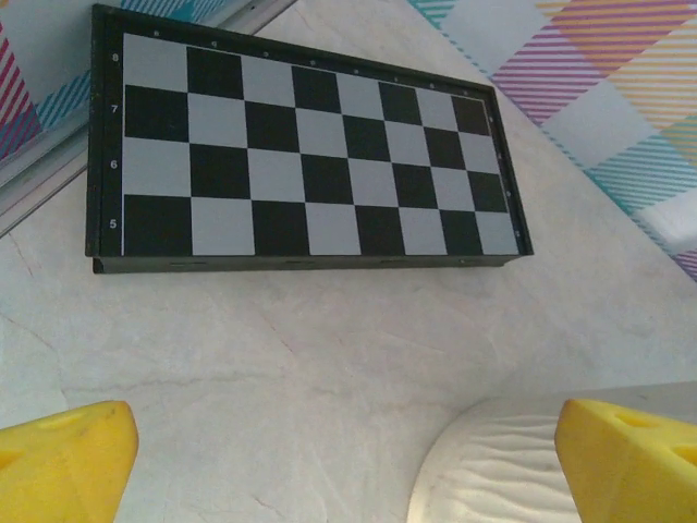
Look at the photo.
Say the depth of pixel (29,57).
Roughly 267 millimeters
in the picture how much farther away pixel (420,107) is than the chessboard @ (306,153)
Roughly 61 millimeters
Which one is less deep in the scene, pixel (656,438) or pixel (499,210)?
Pixel (656,438)
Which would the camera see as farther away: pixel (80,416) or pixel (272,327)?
Pixel (272,327)
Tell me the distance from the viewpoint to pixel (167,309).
Roughly 291 millimeters
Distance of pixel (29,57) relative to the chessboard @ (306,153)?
Roughly 185 millimeters
